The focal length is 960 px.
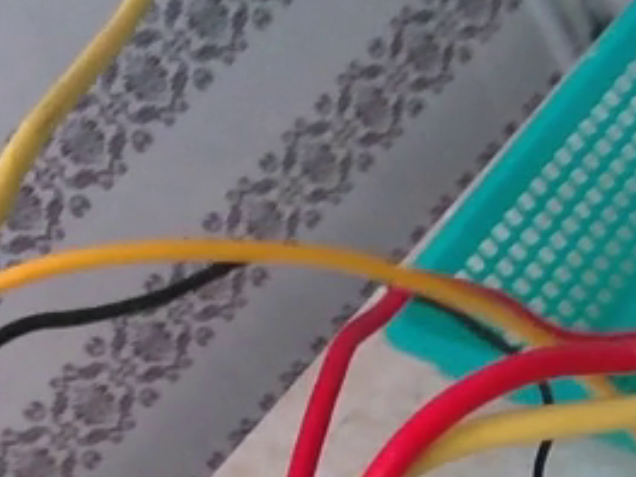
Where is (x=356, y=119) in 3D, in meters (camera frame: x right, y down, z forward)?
(0.027, -0.085, 0.726)

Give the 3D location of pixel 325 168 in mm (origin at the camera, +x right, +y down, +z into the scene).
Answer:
(4, -50, 717)

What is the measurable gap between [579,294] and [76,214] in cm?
32.0

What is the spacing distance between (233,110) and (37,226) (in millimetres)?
158

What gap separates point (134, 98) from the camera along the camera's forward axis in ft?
2.078

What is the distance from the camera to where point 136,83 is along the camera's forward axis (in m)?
0.633

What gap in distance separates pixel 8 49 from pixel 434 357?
1.112ft

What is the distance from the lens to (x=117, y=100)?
628 mm

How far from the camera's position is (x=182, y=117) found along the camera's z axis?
0.654 m

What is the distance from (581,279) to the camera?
500 mm

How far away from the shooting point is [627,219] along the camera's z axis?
51.2 cm

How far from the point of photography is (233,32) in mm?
665

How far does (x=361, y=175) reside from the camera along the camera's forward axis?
73.5 cm

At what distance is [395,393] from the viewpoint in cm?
57.6

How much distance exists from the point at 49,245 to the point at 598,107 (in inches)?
13.46

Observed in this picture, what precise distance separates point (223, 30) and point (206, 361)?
9.04 inches

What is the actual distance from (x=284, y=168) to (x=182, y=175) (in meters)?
0.079

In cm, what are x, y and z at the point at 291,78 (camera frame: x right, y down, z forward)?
(-2.0, -11.0, 69.3)
